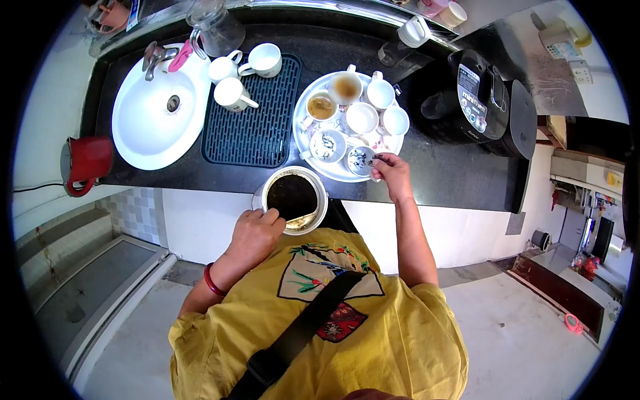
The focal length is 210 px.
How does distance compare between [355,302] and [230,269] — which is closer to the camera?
[355,302]

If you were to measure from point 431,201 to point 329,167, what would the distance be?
37.0 cm

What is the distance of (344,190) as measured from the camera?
1.904ft

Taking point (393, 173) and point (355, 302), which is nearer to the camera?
point (355, 302)

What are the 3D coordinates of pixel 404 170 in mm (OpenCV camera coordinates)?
(169, -66, 417)

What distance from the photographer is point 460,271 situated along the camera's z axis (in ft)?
4.569

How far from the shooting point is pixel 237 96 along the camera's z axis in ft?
1.282

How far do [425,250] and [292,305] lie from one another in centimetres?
30.0

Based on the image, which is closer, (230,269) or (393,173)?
(230,269)

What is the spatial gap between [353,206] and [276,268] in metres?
1.033

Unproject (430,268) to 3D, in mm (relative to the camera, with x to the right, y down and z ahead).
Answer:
(221, 142, 375)

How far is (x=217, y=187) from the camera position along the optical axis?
0.523 m

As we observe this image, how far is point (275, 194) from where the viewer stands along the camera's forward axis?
47.8 cm

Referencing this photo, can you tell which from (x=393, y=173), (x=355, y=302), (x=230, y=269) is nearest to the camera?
(x=355, y=302)

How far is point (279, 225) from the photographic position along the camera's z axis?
34.2 cm

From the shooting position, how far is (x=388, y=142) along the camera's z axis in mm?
536

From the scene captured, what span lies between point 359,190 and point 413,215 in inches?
8.46

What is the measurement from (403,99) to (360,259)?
47.7cm

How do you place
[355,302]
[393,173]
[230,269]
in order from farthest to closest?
[393,173], [230,269], [355,302]

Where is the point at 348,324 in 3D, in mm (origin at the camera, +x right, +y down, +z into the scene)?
(25, 137, 197)

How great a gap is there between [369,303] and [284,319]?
10.2 centimetres

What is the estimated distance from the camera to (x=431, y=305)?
235 millimetres

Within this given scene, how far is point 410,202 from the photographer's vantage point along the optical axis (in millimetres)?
406
